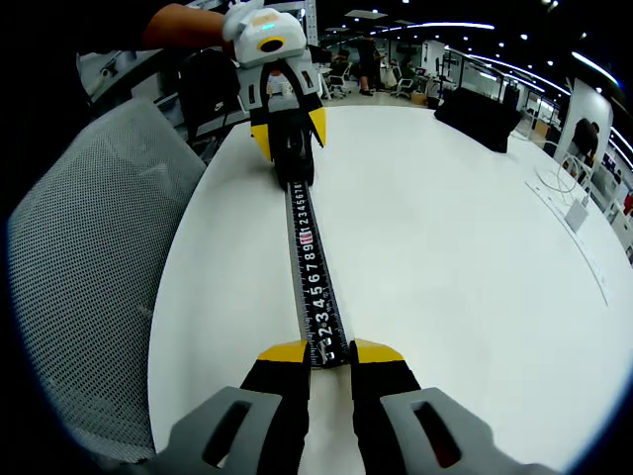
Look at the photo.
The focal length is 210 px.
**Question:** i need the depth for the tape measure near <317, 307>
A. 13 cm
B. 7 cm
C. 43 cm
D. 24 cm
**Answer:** A. 13 cm

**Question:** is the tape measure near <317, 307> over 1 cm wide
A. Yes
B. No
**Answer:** A. Yes

